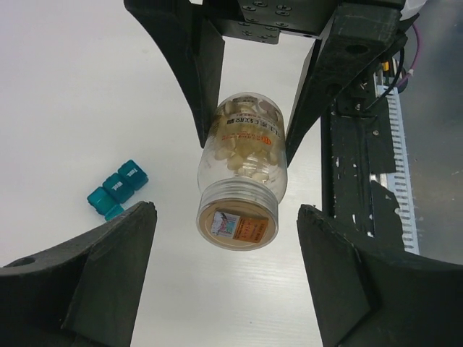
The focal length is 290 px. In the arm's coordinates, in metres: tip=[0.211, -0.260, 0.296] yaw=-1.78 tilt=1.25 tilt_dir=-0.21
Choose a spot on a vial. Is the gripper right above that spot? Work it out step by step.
Vial: at (243, 166)
Where the gripper would land: (225, 209)
Offset right in the image ~ 0.009 m
Offset up in the image ~ 0.018 m
Image right, in the arm's axes = (cos(yaw), sin(yaw)) = (cos(-1.78), sin(-1.78)) = (-0.208, -0.978)
Image up, in the arm's axes = (-sin(yaw), cos(yaw)) = (0.978, -0.208)
Move = offset right * image right + offset up * image up = 0.009 * (-0.208, -0.978) + 0.018 * (0.978, -0.208) = (0.016, -0.013) m
Target = tip + move = (0.211, -0.260) + (0.016, -0.013) = (0.227, -0.273) m
Length of the move = sqrt(0.016**2 + (-0.013)**2) = 0.021 m
Lined up (within 0.02 m)? 0.021 >= 0.02, so no
